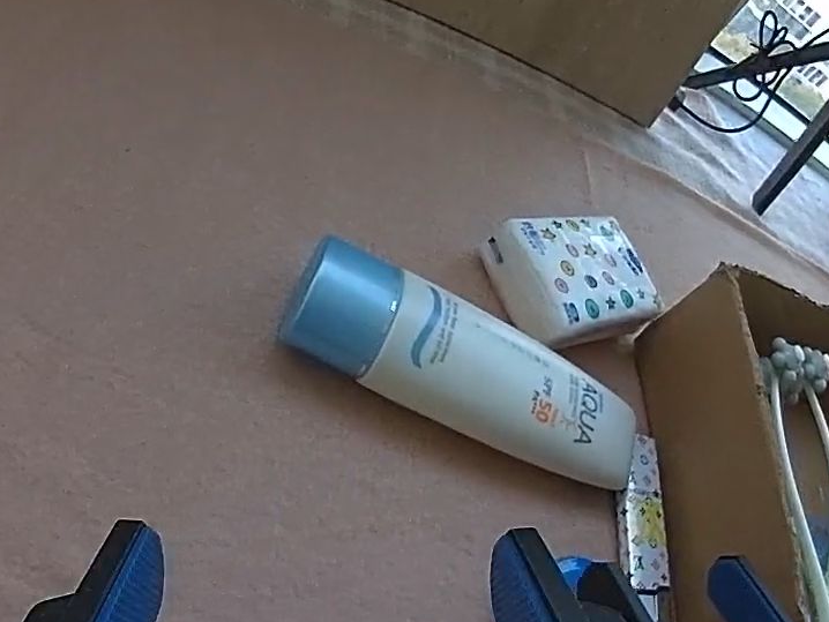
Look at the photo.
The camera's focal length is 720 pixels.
Hey, can you tell me if the pale blue cap @ (x=345, y=298) is wider than 80 mm? Answer in JSON.
Answer:
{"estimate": false}
Assuming the camera doesn't move, which way should the brown cardboard box @ (x=699, y=356) be pushed sideways so it sits in the horizontal centre of the image? Answer in JSON.
Answer:
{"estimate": "left"}
the spot where the pale blue cap @ (x=345, y=298) is: what camera-relative move (left/right, up/down, forward/back) gets the brown cardboard box @ (x=699, y=356) there? I need it in mm. Count right and up and forward as positive. Answer in JSON.
Answer:
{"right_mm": -160, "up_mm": 21, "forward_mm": -46}
